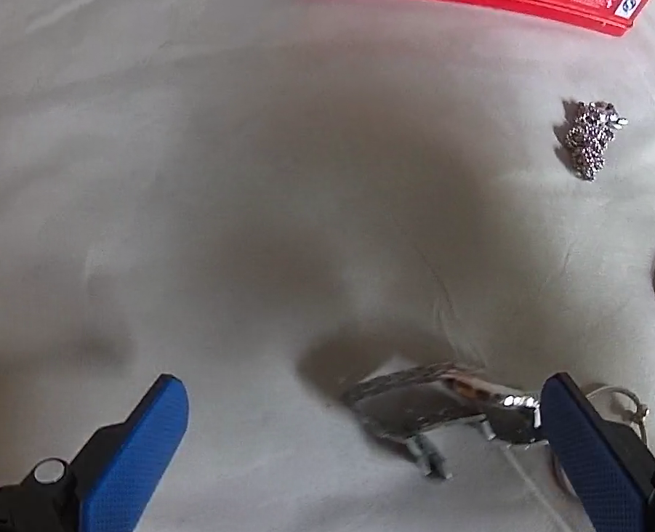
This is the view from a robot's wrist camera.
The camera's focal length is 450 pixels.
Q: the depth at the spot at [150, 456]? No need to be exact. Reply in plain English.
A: 4 inches from the camera.
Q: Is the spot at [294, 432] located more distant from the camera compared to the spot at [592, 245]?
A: no
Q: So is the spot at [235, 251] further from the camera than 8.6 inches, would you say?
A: no
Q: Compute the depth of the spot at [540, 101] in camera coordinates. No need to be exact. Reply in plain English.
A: 8 inches, roughly.
